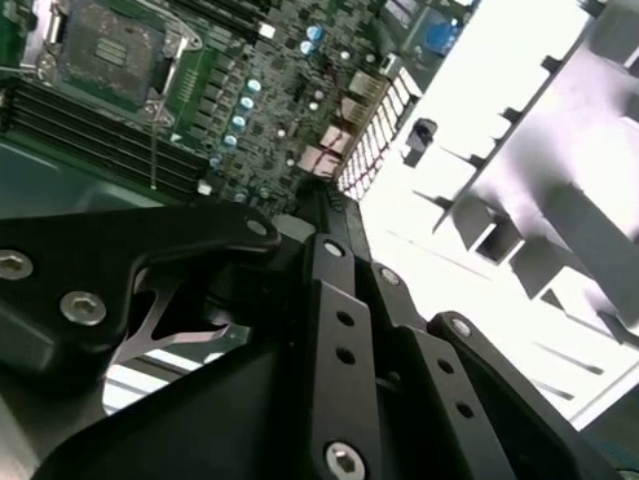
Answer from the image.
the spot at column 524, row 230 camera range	411 millimeters
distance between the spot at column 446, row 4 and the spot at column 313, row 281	158 millimeters
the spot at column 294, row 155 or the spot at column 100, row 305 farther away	the spot at column 294, row 155
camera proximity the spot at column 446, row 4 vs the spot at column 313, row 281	the spot at column 313, row 281
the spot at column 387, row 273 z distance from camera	132 millimeters
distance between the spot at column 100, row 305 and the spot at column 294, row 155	295 millimeters
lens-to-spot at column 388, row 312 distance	113 millimeters
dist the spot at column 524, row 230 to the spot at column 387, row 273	314 millimeters
